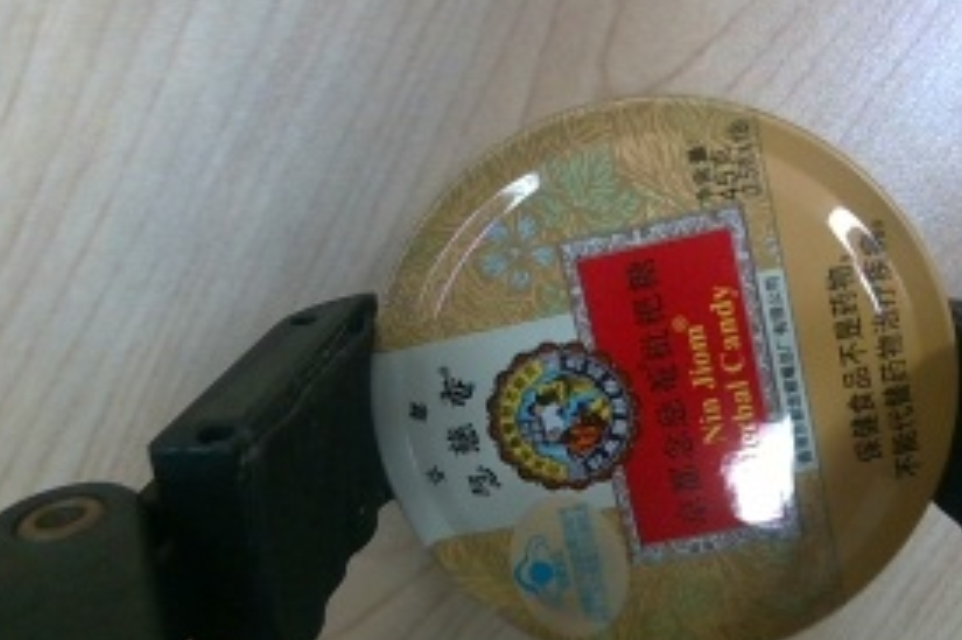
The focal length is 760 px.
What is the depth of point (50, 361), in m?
0.118
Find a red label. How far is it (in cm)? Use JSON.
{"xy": [662, 288], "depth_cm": 8.2}
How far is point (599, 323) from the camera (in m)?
0.083
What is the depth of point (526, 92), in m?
0.108
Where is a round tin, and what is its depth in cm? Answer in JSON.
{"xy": [662, 365], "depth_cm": 8.3}
